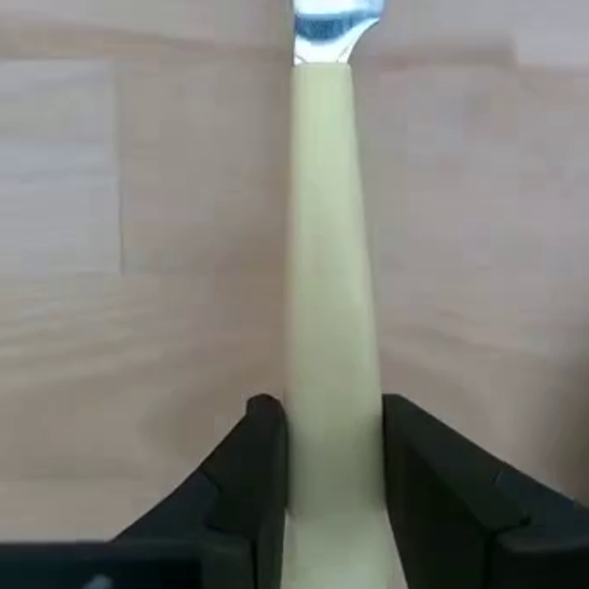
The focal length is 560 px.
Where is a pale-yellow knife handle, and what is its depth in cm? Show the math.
Position in the image: (341, 551)
Opposite edges: (287, 342), (376, 343)
Size in the image = sqrt((376 - 287)**2 + (343 - 342)**2) = 89 px
Physical size ~ 1.6 cm
Depth = focal length * physical size / size in the image = 560 * 1.6 / 89 = 10.1 cm
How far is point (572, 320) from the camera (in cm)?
13.6
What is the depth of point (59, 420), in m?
0.129
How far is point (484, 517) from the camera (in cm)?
6.1
